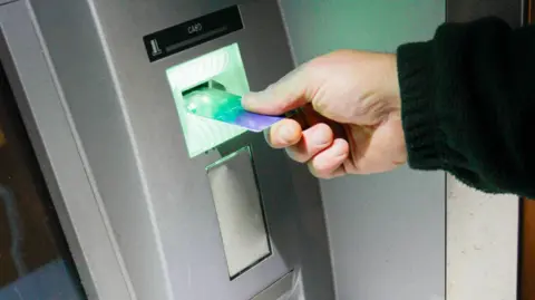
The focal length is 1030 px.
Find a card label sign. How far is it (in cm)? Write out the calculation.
Pixel: (192, 32)
Edge pixels: (146, 49), (240, 16)
Size in the image = √((240 - 146)² + (49 - 16)²) = 100 px
True size ≈ 6.8 cm
Distance = focal length · true size / size in the image = 1030 · 6.8 / 100 = 70.0 cm
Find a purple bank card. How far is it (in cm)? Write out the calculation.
Pixel: (226, 109)
Edge pixels: (184, 96), (276, 122)
Size in the image = √((276 - 184)² + (122 - 96)²) = 96 px
True size ≈ 6.7 cm
Distance = focal length · true size / size in the image = 1030 · 6.7 / 96 = 71.9 cm
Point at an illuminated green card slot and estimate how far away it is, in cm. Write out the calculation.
Pixel: (204, 77)
Edge pixels: (194, 156), (217, 49)
Size in the image = √((217 - 194)² + (156 - 49)²) = 109 px
True size ≈ 7.7 cm
Distance = focal length · true size / size in the image = 1030 · 7.7 / 109 = 72.8 cm
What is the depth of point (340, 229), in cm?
83.9
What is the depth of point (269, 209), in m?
0.767
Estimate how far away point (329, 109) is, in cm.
74.1
